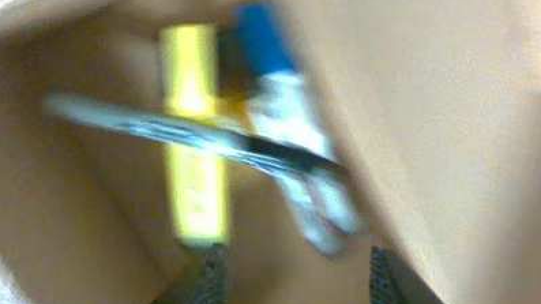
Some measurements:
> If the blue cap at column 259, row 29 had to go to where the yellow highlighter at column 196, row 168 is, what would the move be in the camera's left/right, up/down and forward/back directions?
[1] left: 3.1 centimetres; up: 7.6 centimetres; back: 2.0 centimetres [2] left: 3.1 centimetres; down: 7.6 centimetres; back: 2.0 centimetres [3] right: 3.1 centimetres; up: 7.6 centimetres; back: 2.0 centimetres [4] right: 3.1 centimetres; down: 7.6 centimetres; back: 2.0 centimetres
2
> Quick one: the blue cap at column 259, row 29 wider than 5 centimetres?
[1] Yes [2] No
2
